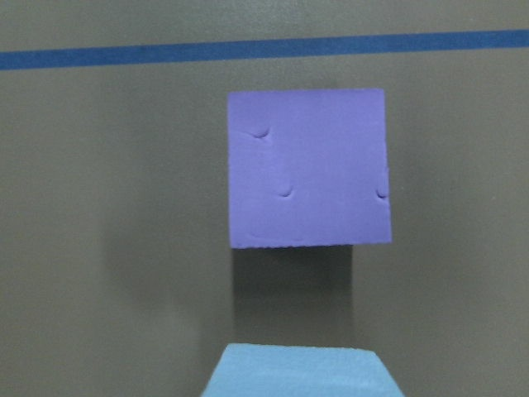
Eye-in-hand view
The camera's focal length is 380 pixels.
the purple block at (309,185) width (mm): 60
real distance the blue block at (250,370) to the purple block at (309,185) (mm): 67
